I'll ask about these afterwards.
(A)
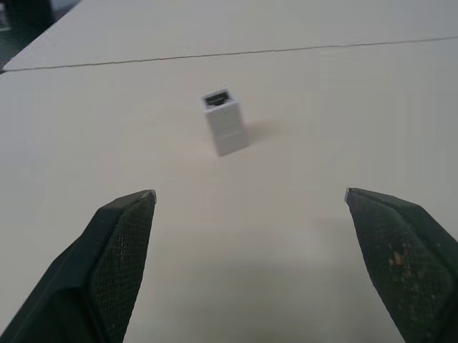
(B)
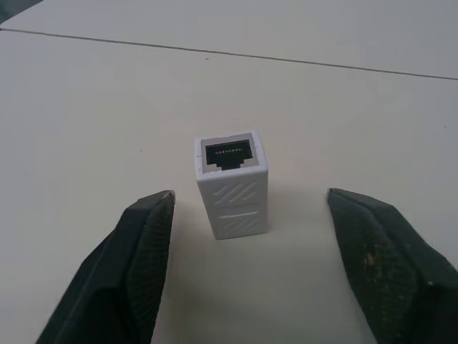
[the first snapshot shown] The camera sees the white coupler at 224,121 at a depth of 0.151 metres.
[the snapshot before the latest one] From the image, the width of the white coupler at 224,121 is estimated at 0.018 metres.
